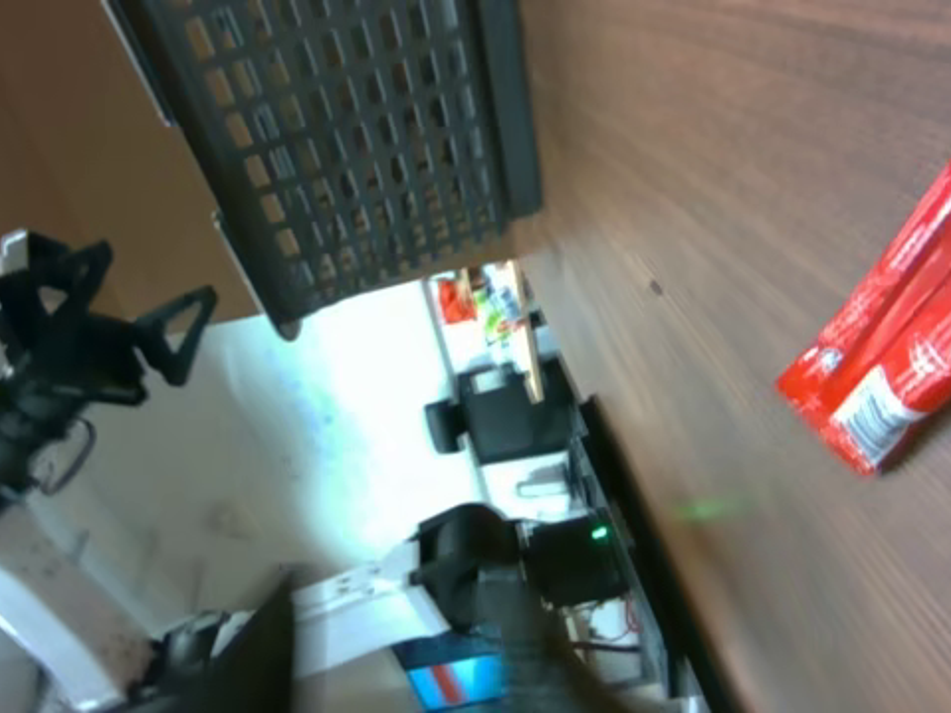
You point straight at the red snack packet at (896, 355) after moving 10.7 centimetres to the right and 1.4 centimetres up.
Along where the gripper points, the separation between its tips and the red snack packet at (896, 355) is 5.4 centimetres.
